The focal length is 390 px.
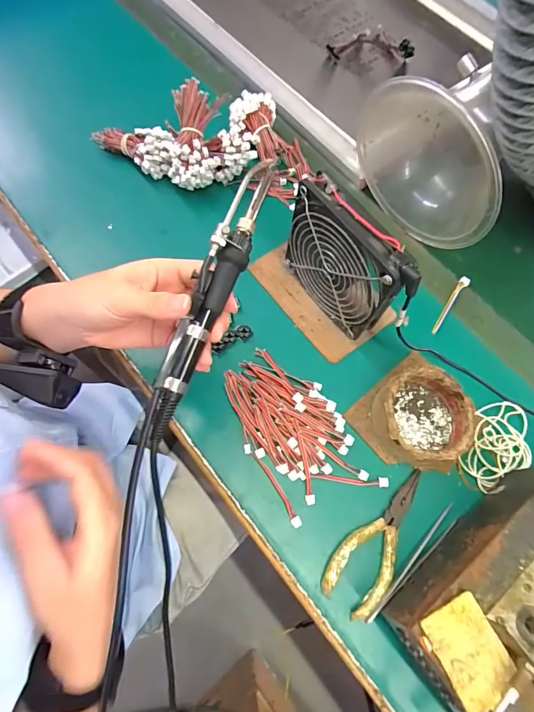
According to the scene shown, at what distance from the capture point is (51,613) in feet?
0.740

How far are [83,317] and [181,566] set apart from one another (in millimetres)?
327

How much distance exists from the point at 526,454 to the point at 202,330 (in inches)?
13.21

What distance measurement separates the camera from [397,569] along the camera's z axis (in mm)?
324

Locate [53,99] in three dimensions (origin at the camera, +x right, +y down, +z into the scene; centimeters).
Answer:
(-41.5, -49.7, 74.8)

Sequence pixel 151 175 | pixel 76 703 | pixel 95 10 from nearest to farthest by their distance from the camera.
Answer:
1. pixel 76 703
2. pixel 151 175
3. pixel 95 10

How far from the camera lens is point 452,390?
0.359 meters

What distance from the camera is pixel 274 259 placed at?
43.4cm

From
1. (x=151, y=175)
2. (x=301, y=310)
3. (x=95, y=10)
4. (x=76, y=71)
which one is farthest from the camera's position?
(x=76, y=71)

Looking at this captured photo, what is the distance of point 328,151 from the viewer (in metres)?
0.493

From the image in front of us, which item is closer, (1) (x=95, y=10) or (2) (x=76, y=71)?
(1) (x=95, y=10)

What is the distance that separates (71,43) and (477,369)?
84.2 cm

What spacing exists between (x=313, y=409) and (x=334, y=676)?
827 mm

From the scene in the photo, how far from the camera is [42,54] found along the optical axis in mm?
720

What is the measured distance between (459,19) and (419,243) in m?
0.487

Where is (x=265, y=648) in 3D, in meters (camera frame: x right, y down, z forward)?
(-0.004, 0.694, 0.913)

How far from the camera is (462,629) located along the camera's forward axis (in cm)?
25.2

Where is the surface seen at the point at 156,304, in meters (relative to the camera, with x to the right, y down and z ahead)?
(-0.073, -0.034, 0.254)

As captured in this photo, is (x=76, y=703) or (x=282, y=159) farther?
(x=282, y=159)

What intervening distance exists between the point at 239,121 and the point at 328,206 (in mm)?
221

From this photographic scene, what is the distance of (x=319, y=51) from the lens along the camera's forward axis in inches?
23.10

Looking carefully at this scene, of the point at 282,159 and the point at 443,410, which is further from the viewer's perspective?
the point at 282,159

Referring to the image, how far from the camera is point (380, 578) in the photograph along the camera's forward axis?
0.320 metres
